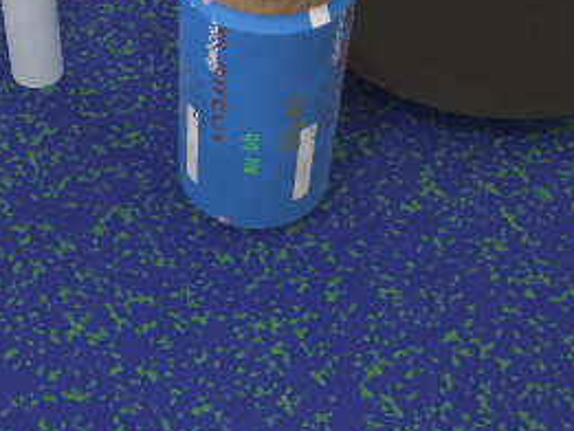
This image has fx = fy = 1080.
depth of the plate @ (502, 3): 0.591 metres
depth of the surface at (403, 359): 0.448 metres
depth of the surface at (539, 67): 0.560 metres
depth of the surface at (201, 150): 0.452 metres
